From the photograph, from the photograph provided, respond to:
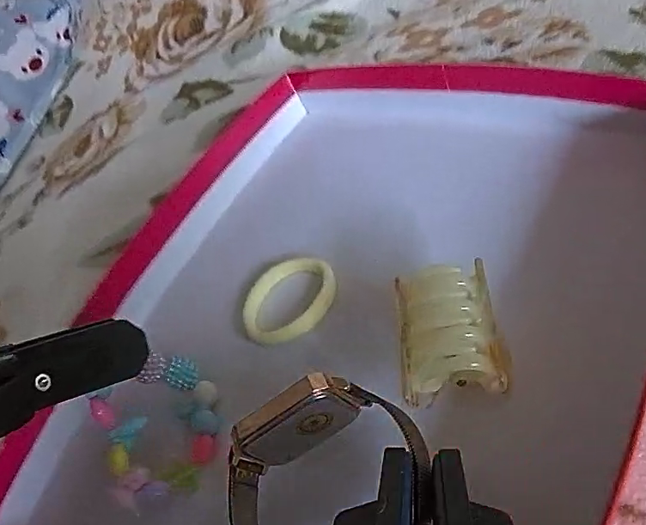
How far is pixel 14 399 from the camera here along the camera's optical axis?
11.3 cm

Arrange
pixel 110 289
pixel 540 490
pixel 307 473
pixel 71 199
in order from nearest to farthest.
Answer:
1. pixel 540 490
2. pixel 307 473
3. pixel 110 289
4. pixel 71 199

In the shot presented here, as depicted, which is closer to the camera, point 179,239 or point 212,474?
point 212,474

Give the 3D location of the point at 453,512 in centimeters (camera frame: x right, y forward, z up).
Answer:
(2.3, 8.8, -4.6)

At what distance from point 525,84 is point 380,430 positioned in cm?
15.0

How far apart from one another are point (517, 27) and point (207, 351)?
23.4cm

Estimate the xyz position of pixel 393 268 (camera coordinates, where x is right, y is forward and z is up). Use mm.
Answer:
(26, 193, -2)

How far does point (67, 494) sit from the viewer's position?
186 millimetres

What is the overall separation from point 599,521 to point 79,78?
0.652 metres

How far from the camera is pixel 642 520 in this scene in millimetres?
100

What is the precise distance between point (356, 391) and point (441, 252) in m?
0.076

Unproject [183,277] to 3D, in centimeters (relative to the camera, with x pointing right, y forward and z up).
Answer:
(-6.4, 23.7, -0.6)

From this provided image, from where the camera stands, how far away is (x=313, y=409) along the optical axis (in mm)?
129

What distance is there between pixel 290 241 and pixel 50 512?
157mm

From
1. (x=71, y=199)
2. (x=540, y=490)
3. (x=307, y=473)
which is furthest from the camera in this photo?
(x=71, y=199)

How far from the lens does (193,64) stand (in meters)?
0.438

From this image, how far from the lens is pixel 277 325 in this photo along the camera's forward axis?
7.62 inches

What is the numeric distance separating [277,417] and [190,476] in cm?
6.4

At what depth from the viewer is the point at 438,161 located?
0.702ft

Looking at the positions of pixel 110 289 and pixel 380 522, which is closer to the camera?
pixel 380 522

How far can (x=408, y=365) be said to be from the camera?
0.443ft

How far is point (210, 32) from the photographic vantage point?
448mm

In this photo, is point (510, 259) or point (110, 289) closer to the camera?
point (510, 259)
